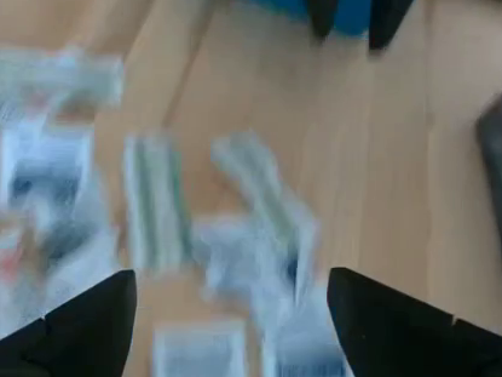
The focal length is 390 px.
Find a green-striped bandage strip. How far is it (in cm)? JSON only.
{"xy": [160, 236], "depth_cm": 22.7}
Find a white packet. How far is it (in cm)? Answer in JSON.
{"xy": [200, 365], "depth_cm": 20.0}
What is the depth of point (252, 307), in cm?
21.6
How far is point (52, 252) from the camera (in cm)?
20.8
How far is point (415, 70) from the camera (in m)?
0.34
